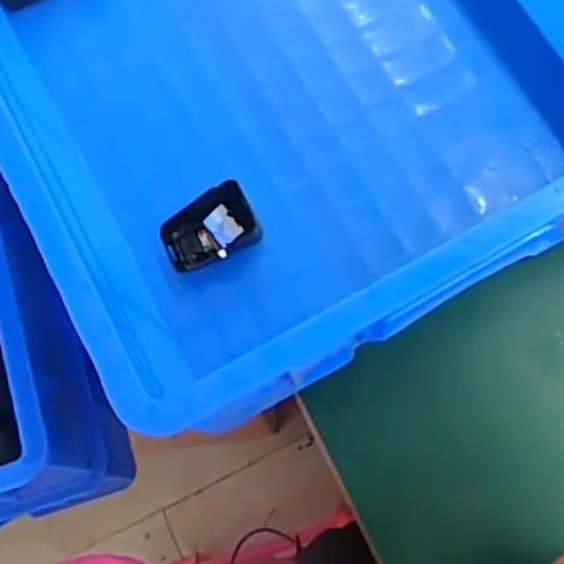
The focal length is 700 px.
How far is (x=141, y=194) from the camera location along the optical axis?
1.756ft

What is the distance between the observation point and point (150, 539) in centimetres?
116.3

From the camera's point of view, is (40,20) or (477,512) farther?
(40,20)

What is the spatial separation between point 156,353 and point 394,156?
0.735 feet

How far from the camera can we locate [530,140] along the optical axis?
1.682ft

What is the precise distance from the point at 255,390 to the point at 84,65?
0.292 metres

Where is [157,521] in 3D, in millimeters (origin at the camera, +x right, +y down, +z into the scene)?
(-204, 396, 1164)

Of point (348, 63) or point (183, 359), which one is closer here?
point (183, 359)

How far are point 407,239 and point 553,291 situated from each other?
0.115 metres

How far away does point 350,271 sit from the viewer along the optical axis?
0.505m

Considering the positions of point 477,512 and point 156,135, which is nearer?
point 477,512

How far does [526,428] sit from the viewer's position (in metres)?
0.482

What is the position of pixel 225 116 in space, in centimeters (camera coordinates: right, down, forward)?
(-4.3, -12.7, 55.2)

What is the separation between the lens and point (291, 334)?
1.194 ft

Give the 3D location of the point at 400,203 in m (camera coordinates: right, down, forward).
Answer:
(0.087, -0.057, 0.512)

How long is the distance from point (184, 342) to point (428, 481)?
195 millimetres

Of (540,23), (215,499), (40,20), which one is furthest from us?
(215,499)

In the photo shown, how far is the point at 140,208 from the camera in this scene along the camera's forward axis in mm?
532

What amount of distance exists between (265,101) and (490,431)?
0.300 metres

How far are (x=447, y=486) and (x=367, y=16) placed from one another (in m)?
0.359

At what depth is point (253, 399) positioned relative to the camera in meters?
0.479

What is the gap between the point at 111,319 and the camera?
14.75 inches

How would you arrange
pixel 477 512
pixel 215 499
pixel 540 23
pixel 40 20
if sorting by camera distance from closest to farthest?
pixel 477 512
pixel 540 23
pixel 40 20
pixel 215 499
